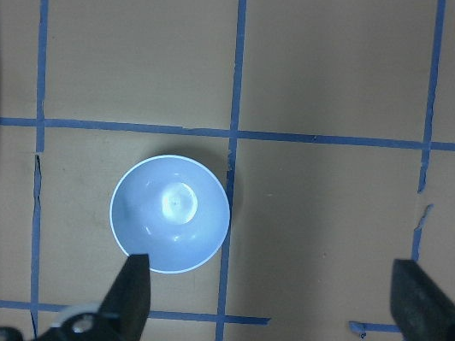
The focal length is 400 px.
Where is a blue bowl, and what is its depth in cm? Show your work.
Position in the image: (169, 208)
Opposite edges: (119, 182), (221, 244)
Size in pixels = √((221 − 119)² + (244 − 182)²) = 119 px
Real size ≈ 14.0 cm
Depth = focal length × real size ÷ size in pixels = 400 × 14.0 ÷ 119 = 47.1 cm
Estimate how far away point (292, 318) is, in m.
0.517
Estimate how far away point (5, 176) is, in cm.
50.8
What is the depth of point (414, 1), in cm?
48.3
